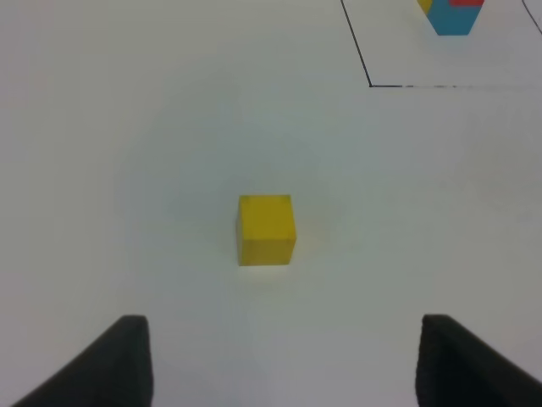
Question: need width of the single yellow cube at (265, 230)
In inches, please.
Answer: 1.5 in.

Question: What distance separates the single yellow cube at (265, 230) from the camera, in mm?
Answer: 365 mm.

